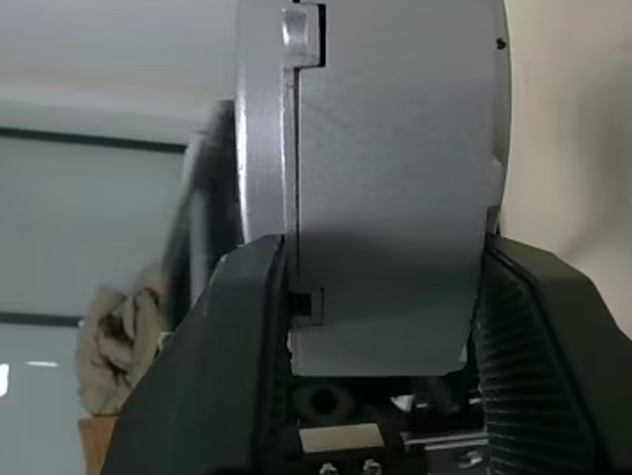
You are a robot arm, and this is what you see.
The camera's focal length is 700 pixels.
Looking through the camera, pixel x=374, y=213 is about 8.7 cm away.
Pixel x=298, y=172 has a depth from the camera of 8.7 cm.
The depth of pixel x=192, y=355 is 6.9 cm.
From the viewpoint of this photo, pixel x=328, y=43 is 8.4 cm away.
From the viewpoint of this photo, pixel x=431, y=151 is 8.5 cm away.
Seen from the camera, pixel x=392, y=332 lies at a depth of 9.6 cm.
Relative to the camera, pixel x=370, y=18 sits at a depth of 8.4 cm.
